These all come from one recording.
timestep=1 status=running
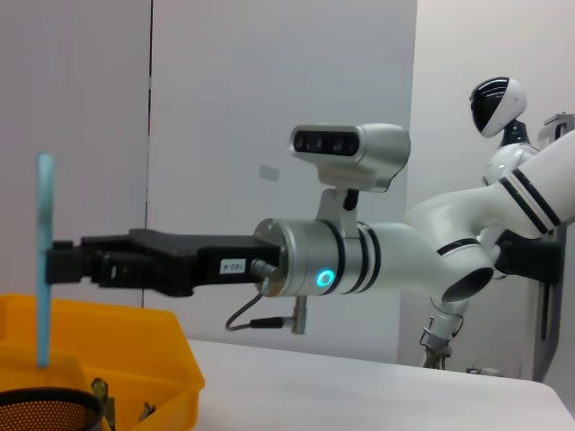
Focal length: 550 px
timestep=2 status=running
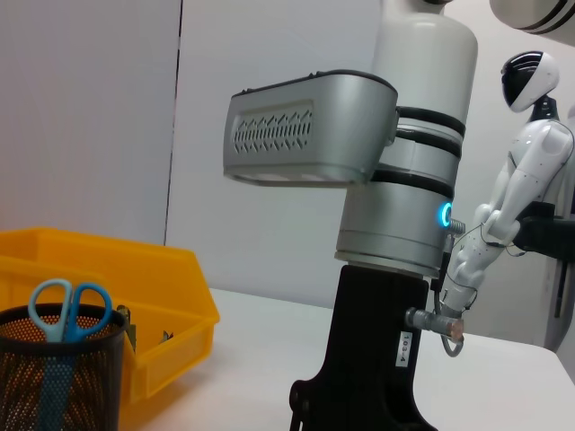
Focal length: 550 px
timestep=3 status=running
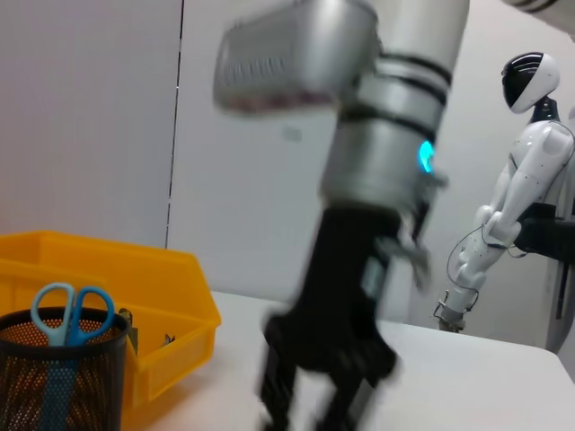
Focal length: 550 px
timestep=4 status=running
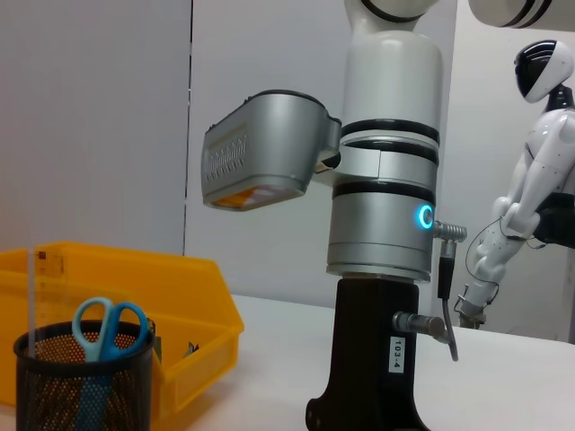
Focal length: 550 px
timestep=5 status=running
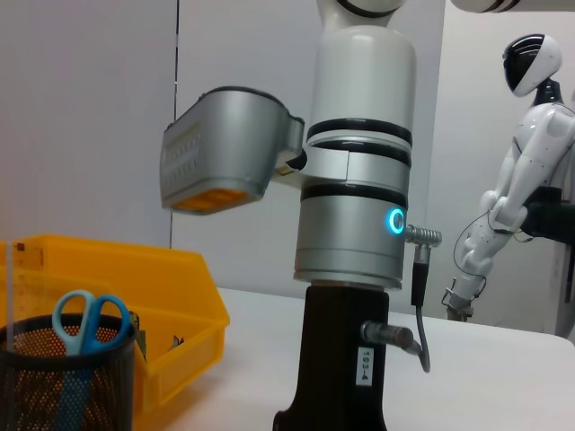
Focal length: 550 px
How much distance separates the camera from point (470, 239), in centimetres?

198.2

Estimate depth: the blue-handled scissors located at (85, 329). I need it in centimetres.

34.1

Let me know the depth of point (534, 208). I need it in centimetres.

184.4

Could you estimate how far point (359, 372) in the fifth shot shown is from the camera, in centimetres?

30.8

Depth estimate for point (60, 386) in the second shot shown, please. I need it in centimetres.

30.6

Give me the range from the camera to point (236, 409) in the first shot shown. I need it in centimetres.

58.0

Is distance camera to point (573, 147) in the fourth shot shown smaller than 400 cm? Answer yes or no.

yes

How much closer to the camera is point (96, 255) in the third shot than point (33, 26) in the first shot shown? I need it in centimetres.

11.6

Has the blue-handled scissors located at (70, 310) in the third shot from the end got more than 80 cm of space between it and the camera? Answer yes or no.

no

